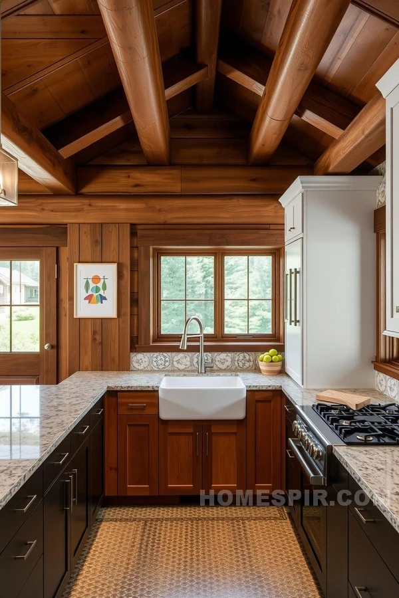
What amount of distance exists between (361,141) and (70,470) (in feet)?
7.43

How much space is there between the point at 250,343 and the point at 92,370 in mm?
1314

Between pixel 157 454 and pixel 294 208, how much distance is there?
1.98 meters

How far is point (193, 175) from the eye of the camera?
3533mm

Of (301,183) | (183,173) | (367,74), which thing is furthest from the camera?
(183,173)

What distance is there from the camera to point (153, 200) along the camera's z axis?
3.56 m

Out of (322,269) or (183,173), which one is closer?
(322,269)

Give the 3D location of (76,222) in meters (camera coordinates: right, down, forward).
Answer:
(-1.00, -0.63, 3.57)

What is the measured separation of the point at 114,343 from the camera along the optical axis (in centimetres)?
358

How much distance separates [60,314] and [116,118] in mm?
1668

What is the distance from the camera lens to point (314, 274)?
2.85 m

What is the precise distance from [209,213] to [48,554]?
2.59 m

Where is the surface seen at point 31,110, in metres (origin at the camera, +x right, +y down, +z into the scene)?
(-1.01, -1.14, 2.63)

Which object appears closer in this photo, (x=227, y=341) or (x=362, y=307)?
(x=362, y=307)

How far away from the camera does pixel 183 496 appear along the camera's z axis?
10.4 ft

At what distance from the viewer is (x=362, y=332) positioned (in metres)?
2.87

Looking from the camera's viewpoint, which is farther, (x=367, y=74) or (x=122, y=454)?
(x=122, y=454)

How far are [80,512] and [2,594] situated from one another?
42.2 inches

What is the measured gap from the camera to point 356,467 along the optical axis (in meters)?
1.59

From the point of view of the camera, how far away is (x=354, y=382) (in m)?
2.89

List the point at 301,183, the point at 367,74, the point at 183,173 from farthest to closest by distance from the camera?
the point at 183,173 → the point at 301,183 → the point at 367,74

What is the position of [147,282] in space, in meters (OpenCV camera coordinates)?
(-0.43, -0.14, 3.62)

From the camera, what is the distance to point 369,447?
1804 mm
